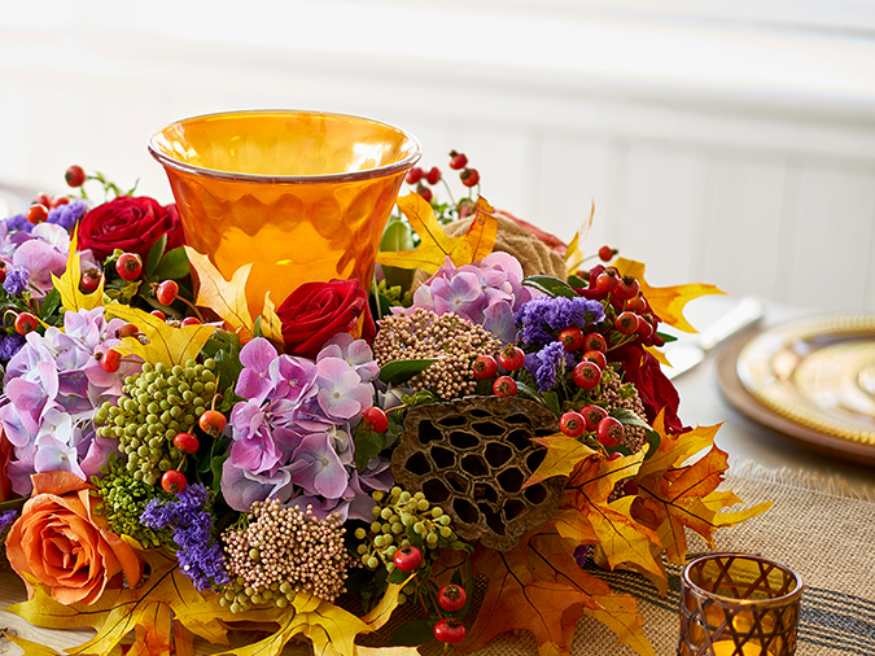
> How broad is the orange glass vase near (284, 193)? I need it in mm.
114 millimetres, roughly.
